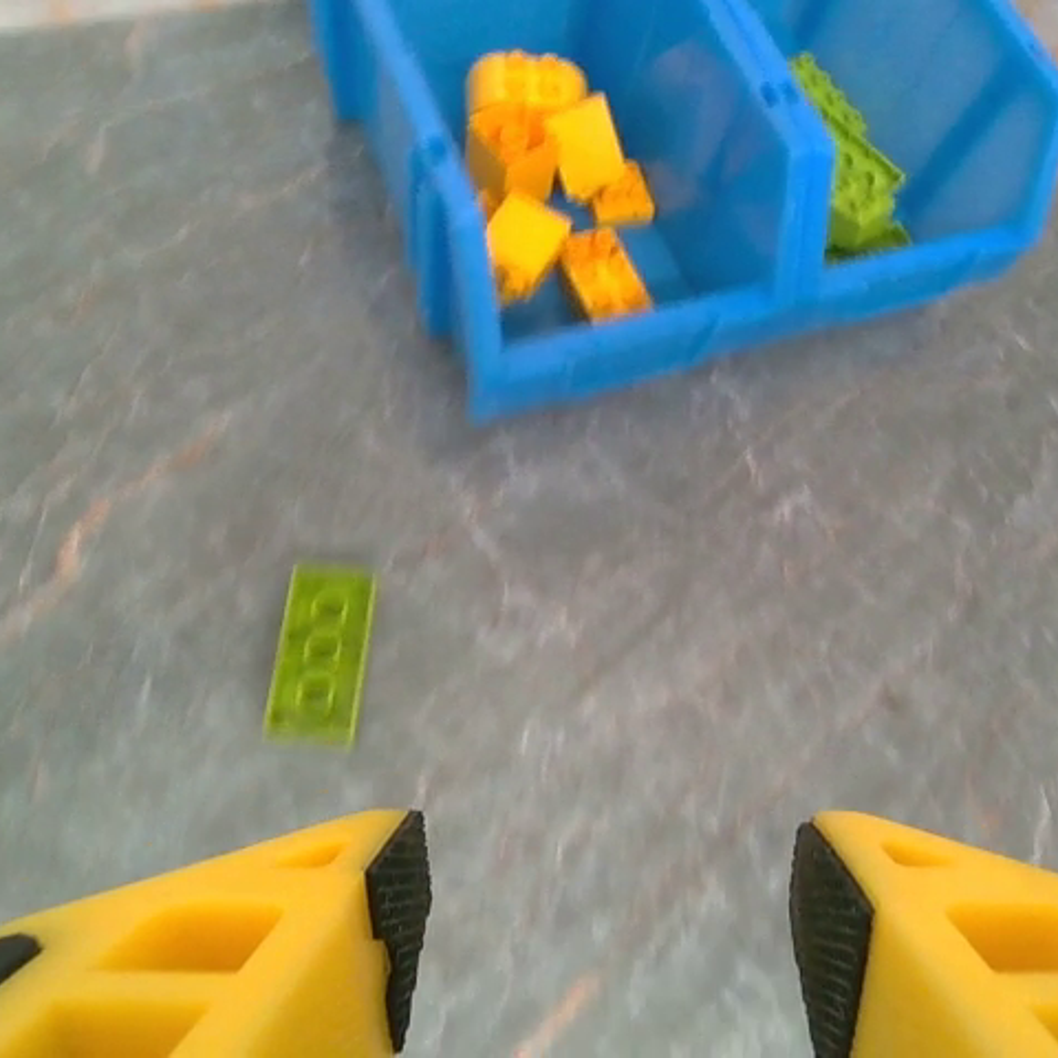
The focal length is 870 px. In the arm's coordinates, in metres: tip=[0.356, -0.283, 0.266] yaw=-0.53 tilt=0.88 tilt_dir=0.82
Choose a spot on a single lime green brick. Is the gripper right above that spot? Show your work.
Single lime green brick: at (320, 653)
Spot straight below the gripper: (448, 884)
Error right in the picture: about -0.053 m
Error up in the picture: about 0.081 m
Picture right, in the arm's axes = (cos(yaw), sin(yaw)) = (cos(-0.53), sin(-0.53)) = (0.863, -0.506)
Picture up, in the arm's axes = (-sin(yaw), cos(yaw)) = (0.506, 0.863)
Move = error right * picture right + error up * picture up = -0.053 * (0.863, -0.506) + 0.081 * (0.506, 0.863) = (-0.005, 0.097) m
New position = tip + move = (0.356, -0.283) + (-0.005, 0.097) = (0.351, -0.186) m
Distance to move = sqrt((-0.005)^2 + 0.097^2) = 0.097 m
Lined up (within 0.02 m)? 0.097 >= 0.02, so no
